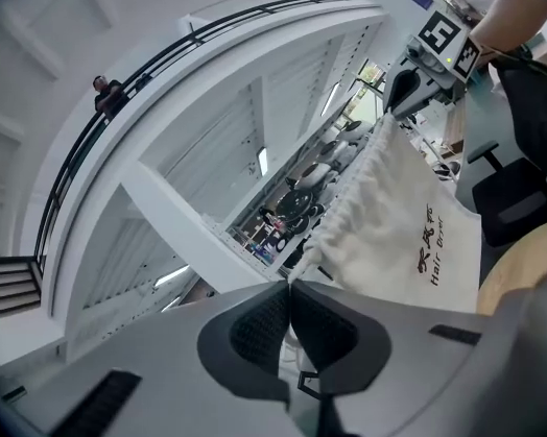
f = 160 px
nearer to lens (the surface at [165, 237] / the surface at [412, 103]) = surface at [412, 103]
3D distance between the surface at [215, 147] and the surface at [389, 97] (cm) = 221.9
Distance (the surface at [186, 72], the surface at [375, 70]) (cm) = 505.1
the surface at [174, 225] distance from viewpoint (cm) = 90.6
